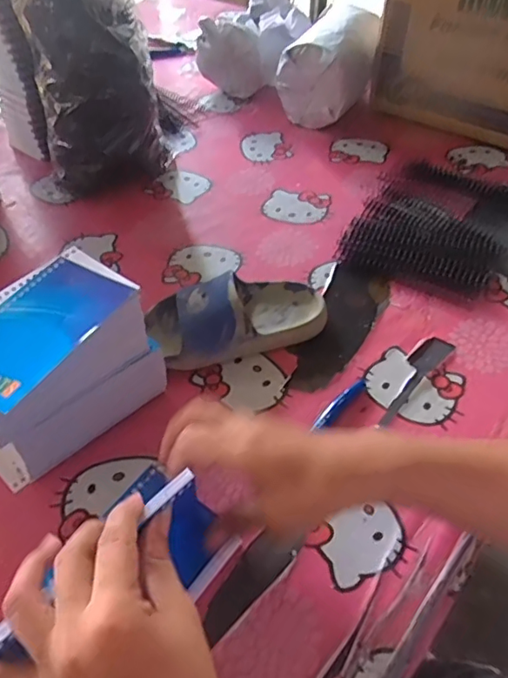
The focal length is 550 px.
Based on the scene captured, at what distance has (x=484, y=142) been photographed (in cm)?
76.4

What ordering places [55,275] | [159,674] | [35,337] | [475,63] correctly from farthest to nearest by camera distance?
1. [475,63]
2. [55,275]
3. [35,337]
4. [159,674]

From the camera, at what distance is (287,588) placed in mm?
385

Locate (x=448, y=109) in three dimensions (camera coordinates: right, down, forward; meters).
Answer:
(0.275, -0.326, 0.775)

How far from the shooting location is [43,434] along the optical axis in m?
0.411

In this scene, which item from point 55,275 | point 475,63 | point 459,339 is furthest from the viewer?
point 475,63

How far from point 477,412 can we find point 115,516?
32.0 cm

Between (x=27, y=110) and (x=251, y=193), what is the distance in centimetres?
32.0

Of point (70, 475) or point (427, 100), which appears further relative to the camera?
point (427, 100)

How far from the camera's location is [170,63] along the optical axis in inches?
39.23

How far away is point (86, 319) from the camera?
39.9 cm

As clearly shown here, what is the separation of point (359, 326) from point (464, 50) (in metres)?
0.441

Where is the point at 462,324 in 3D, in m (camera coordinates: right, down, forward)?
(0.203, -0.015, 0.546)

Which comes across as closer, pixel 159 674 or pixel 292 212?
pixel 159 674

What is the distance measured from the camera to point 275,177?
73.0cm

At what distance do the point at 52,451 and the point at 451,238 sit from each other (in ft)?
1.526

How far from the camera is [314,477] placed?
1.101 ft

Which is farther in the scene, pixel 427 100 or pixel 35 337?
pixel 427 100

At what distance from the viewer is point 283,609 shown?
37.7 centimetres

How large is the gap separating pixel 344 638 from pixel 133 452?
206 millimetres

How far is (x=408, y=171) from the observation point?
70.5 cm

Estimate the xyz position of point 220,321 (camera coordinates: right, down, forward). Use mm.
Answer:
(-30, -16, 487)
